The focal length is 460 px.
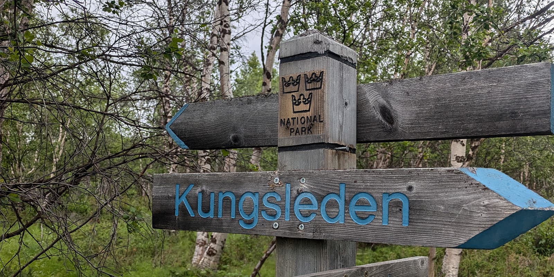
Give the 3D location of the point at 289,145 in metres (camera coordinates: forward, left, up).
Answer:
(1.99, -0.06, -0.03)

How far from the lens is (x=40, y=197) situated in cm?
264

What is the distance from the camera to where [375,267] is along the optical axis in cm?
191

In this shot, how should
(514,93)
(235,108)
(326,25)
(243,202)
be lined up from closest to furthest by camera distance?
(514,93) → (243,202) → (235,108) → (326,25)

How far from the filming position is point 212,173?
206cm

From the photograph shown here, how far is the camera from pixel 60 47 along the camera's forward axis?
3531 millimetres

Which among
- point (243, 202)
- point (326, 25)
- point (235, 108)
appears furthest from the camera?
point (326, 25)

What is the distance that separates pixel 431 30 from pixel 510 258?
591cm

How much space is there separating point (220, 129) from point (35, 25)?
8.20 ft

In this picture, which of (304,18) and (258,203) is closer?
(258,203)

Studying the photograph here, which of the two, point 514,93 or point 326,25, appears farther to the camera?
point 326,25

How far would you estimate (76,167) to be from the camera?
364cm

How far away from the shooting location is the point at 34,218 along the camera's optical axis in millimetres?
3420

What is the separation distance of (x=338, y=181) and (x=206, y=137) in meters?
0.91

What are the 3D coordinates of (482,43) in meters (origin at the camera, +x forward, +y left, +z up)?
(7.62, -3.43, 1.58)

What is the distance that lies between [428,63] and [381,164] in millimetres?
3597

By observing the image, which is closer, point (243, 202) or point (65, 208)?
point (243, 202)

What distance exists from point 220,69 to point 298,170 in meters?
5.59

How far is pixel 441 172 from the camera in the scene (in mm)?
1503

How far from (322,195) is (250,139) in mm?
614

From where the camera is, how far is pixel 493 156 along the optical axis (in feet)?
42.7

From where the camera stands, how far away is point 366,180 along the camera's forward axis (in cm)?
164

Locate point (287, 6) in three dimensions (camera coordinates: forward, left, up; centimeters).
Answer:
(818, -18, 236)
